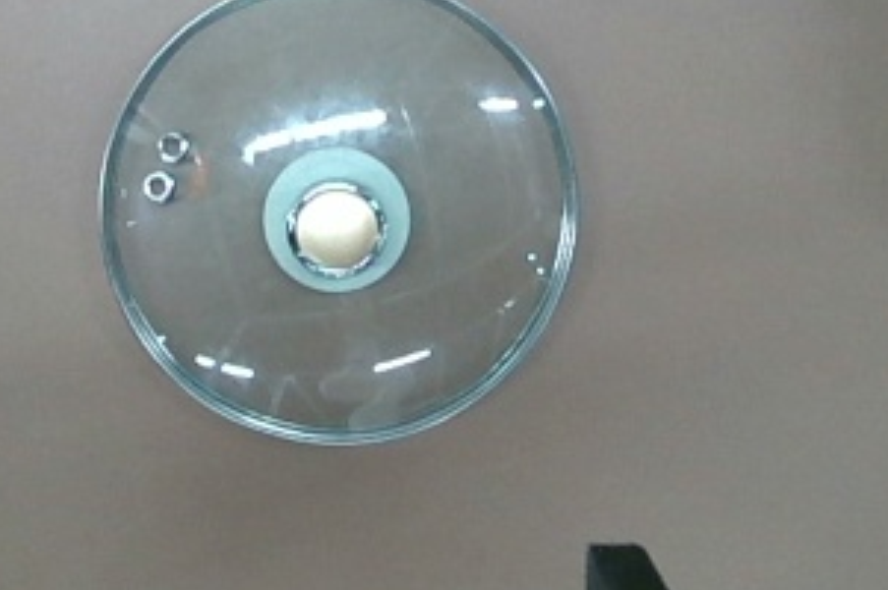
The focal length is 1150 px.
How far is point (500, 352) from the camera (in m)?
0.58
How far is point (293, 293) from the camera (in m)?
0.58
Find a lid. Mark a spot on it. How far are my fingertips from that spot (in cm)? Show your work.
Where the fingertips would meet: pixel (253, 571), depth: about 16.4 cm
Lid: pixel (337, 187), depth: about 55.2 cm
Forward = object depth - fingertip depth = 55.2 - 16.4 = 38.8 cm
Right of the fingertips: about 1.6 cm
Down from the fingertips: about -3.9 cm
Total distance = sqrt(forward^2 + right^2 + down^2) = sqrt(38.8^2 + 1.6^2 + (-3.9)^2) = 39.0 cm
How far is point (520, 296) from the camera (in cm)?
58.2
